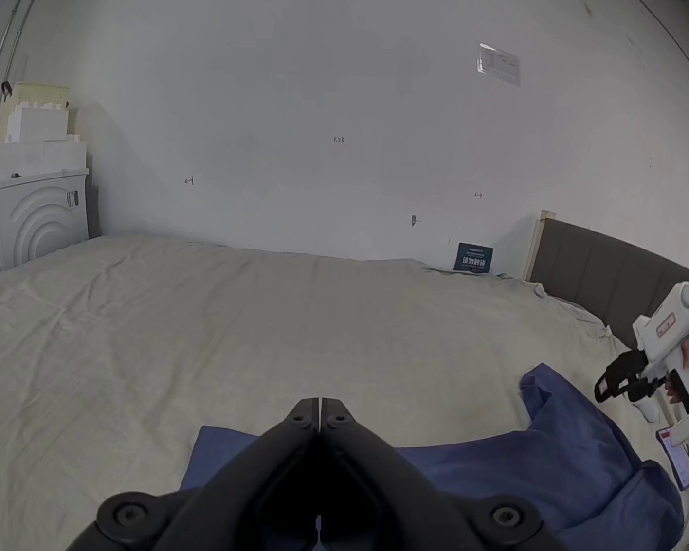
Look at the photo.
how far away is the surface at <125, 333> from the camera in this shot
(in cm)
38.4 cm
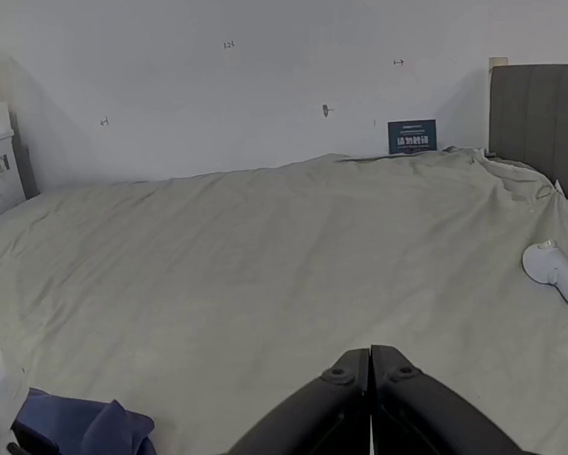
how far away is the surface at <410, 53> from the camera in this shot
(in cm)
103.1 cm
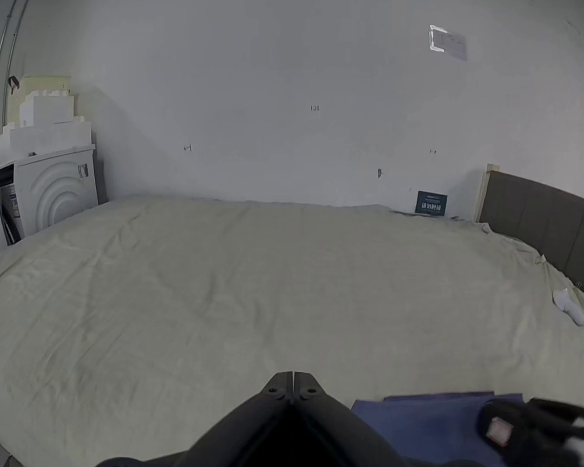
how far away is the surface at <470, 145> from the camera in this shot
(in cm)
106.8 cm
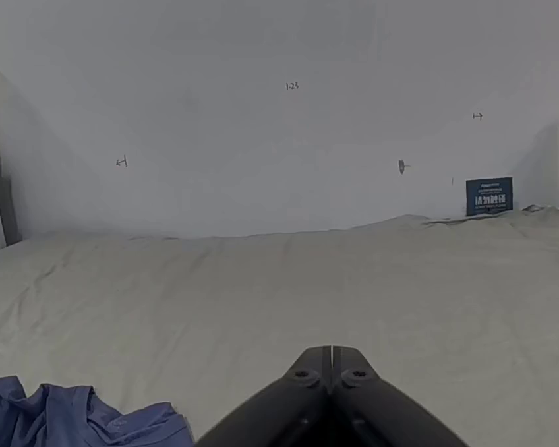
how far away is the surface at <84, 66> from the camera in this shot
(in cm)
121.4 cm
